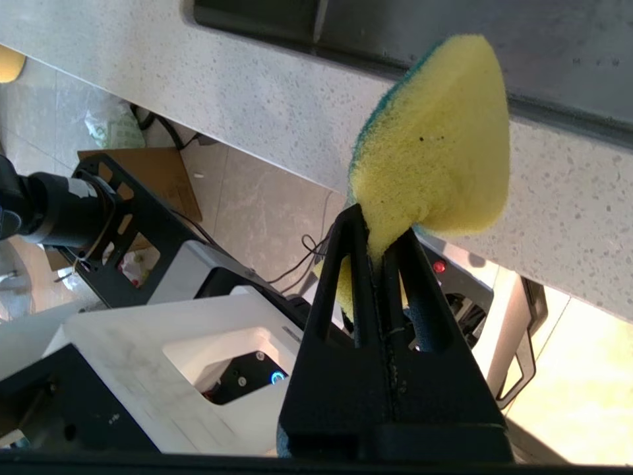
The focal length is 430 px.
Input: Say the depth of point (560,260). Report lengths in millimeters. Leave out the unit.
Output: 279
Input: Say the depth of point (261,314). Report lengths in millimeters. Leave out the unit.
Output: 437
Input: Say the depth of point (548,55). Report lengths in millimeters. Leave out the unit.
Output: 432
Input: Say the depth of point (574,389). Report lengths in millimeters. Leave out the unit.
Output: 1081
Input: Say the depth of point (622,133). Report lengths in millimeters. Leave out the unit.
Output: 398
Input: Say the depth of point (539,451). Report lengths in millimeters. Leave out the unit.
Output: 1117
